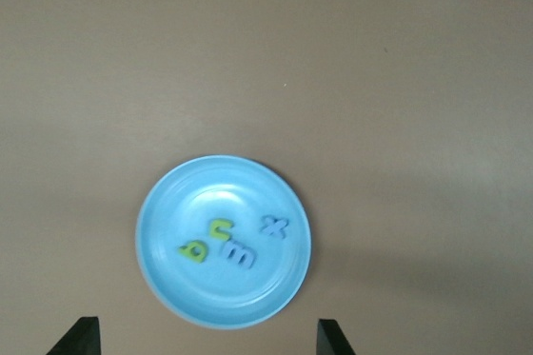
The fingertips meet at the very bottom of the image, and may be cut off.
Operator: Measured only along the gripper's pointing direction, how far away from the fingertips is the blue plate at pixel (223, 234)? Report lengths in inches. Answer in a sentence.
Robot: The approach-axis offset between the TCP and the blue plate at pixel (223, 234) is 10.4 in.
